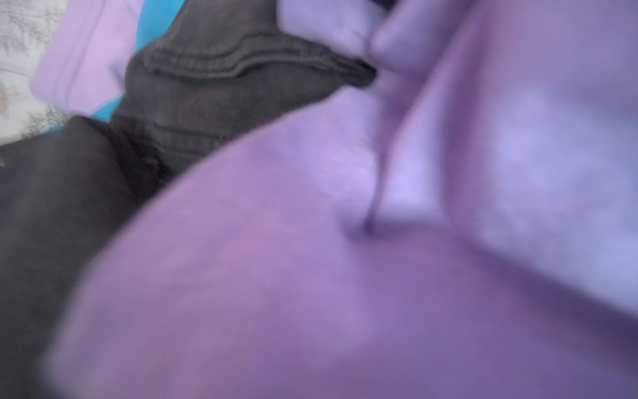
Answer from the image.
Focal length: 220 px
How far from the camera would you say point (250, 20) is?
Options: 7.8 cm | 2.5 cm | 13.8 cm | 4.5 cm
7.8 cm
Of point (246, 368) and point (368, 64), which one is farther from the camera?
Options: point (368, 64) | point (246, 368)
point (368, 64)
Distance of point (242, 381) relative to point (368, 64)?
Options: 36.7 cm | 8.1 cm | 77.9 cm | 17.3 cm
8.1 cm
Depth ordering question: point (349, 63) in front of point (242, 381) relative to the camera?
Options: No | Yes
No
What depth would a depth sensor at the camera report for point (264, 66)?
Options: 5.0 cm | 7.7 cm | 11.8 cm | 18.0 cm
7.7 cm
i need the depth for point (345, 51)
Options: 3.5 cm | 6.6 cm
6.6 cm
